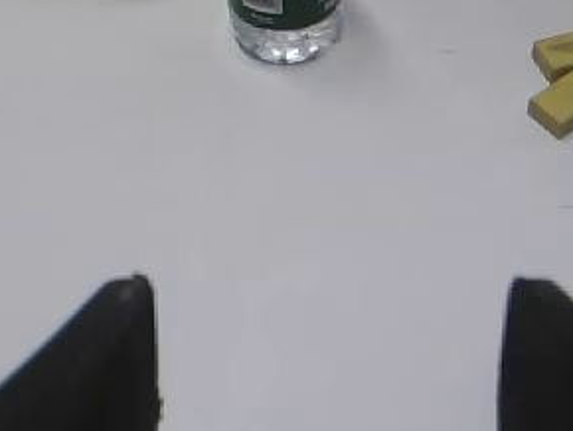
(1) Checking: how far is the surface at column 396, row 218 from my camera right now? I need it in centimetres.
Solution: 42.9 cm
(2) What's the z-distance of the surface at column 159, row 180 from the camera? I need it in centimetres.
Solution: 44.6 cm
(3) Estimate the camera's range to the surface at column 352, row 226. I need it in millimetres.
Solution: 427 mm
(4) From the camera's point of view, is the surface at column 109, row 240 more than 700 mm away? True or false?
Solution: false
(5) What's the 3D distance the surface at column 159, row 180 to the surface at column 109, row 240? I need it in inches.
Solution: 1.5 in
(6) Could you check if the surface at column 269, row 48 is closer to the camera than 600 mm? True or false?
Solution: true
